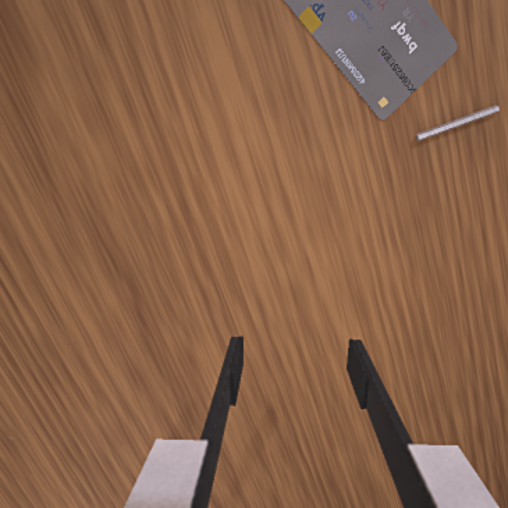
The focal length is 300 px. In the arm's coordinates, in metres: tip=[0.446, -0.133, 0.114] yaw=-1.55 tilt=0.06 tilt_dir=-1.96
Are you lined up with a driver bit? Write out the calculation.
Driver bit: pixel (457, 123)
Spot straight below the gripper: (286, 302)
Error right in the image ≈ 0.089 m
Error up in the image ≈ 0.107 m
Image right, in the arm's axes = (cos(yaw), sin(yaw)) = (cos(-1.55), sin(-1.55)) = (0.021, -1.000)
Image up, in the arm's axes = (-sin(yaw), cos(yaw)) = (1.000, 0.021)
Move = error right × image right + error up × image up = 0.089 × (0.021, -1.000) + 0.107 × (1.000, 0.021) = (0.109, -0.087) m
Target = tip + move = (0.446, -0.133) + (0.109, -0.087) = (0.555, -0.220) m
Length of the move = √(0.109² + (-0.087)²) = 0.139 m
Lined up (within 0.02 m)? 0.139 ≥ 0.02, so no
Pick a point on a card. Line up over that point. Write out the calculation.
Card: pixel (372, 31)
Spot straight below the gripper: (286, 302)
Error right in the image ≈ 0.038 m
Error up in the image ≈ 0.150 m
Image right, in the arm's axes = (cos(yaw), sin(yaw)) = (cos(-1.55), sin(-1.55)) = (0.021, -1.000)
Image up, in the arm's axes = (-sin(yaw), cos(yaw)) = (1.000, 0.021)
Move = error right × image right + error up × image up = 0.038 × (0.021, -1.000) + 0.150 × (1.000, 0.021) = (0.151, -0.035) m
Target = tip + move = (0.446, -0.133) + (0.151, -0.035) = (0.597, -0.168) m
Length of the move = √(0.151² + (-0.035)²) = 0.155 m
Already lined up (within 0.02 m)? 0.155 ≥ 0.02, so no
